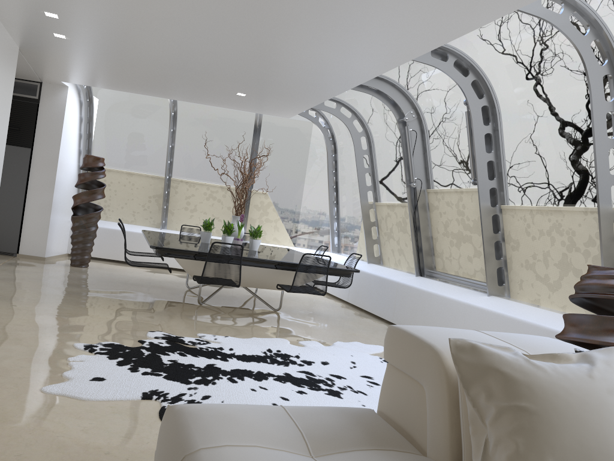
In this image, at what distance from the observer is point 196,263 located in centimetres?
619

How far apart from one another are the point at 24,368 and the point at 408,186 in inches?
202

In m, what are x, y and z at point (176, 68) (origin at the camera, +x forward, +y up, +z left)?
(6.58, 2.01, 1.61)

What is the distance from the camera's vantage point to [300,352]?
198 inches

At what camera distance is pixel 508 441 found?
1561 millimetres

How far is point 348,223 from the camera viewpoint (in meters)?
10.1

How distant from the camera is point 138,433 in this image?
2.82 m

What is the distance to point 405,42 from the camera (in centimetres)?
462

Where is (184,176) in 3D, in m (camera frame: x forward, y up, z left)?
(10.18, 1.03, 2.34)

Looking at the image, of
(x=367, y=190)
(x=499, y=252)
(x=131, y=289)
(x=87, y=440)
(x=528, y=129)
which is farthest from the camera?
(x=367, y=190)

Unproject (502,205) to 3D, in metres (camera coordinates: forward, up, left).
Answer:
(5.79, 0.27, -2.13)

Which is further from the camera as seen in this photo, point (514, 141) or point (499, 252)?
point (499, 252)

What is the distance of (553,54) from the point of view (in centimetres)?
475

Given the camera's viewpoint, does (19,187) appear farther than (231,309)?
Yes

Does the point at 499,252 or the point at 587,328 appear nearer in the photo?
the point at 587,328

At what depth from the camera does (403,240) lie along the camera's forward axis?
8.06 metres

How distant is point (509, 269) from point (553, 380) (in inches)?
177

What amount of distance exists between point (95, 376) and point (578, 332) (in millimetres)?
3236

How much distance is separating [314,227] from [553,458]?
9.15 meters

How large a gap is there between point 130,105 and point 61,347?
653 cm

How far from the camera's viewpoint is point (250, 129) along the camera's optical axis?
9949 mm

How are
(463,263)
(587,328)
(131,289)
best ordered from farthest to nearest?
(131,289) > (463,263) > (587,328)

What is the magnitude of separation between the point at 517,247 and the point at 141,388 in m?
4.10
